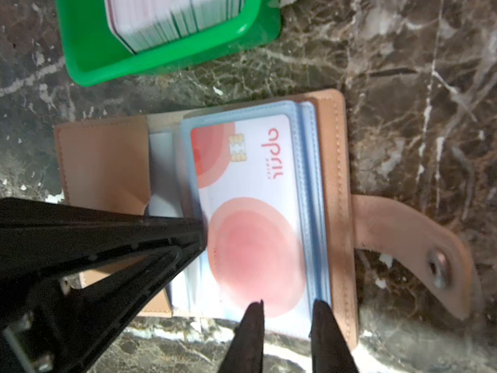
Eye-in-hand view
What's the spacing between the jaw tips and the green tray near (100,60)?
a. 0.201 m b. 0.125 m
b
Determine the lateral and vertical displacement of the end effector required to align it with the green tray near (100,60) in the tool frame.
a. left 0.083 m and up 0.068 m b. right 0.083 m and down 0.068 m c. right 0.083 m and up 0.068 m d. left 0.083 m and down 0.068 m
a
